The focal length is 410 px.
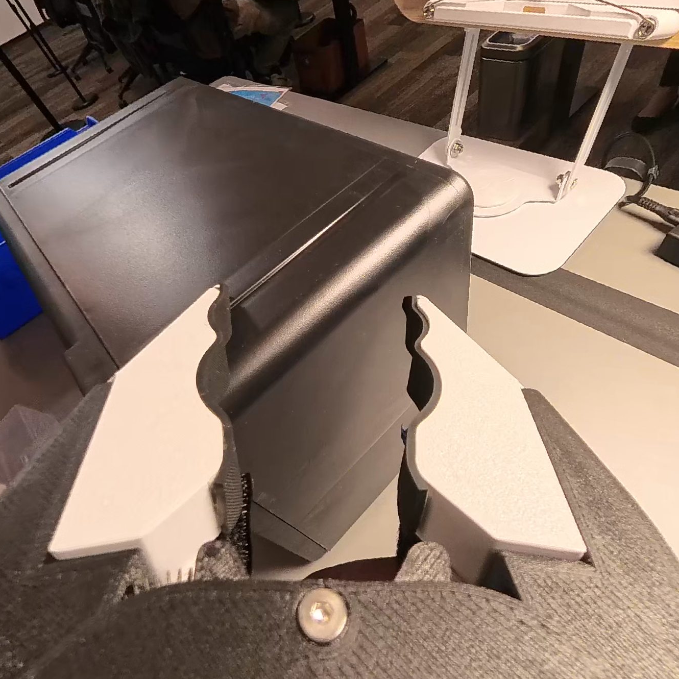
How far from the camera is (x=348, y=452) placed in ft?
0.719

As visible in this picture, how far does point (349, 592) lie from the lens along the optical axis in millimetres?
53

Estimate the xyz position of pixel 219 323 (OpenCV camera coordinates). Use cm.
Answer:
(-3.7, -0.5, 12.2)

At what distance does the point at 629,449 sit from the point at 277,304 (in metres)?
0.281

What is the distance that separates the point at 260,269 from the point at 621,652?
5.57 inches

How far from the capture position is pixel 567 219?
41.8 centimetres

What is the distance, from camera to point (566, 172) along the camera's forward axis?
0.419 m

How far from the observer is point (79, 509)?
64 millimetres

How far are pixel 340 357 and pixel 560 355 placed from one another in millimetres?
254

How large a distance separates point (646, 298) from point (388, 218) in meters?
0.307

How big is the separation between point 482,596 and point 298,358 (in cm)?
10.1

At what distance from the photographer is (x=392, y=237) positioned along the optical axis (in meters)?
0.158

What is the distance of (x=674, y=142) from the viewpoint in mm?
1677

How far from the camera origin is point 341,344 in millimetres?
159

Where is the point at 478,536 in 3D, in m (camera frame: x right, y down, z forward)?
(0.021, 0.031, 0.066)

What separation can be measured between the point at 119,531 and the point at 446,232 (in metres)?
0.153

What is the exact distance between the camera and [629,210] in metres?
0.413

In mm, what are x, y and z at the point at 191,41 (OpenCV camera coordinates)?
(-759, -1503, 2019)
